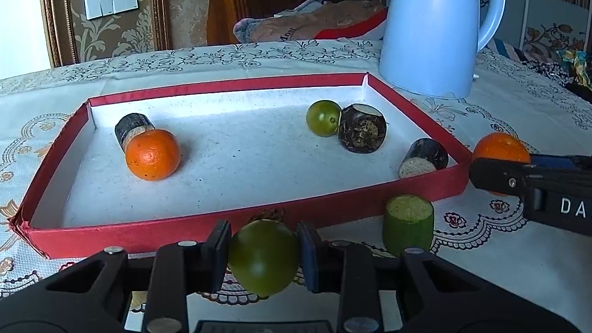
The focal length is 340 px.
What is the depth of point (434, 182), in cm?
21.6
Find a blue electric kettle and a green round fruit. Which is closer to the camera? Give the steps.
Blue electric kettle: pixel (435, 36), depth ≈ 39.0 cm
Green round fruit: pixel (263, 256), depth ≈ 12.9 cm
Compare the depths: 12.9 < 39.0
Answer: green round fruit
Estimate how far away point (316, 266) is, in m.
0.101
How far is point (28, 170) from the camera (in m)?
0.266
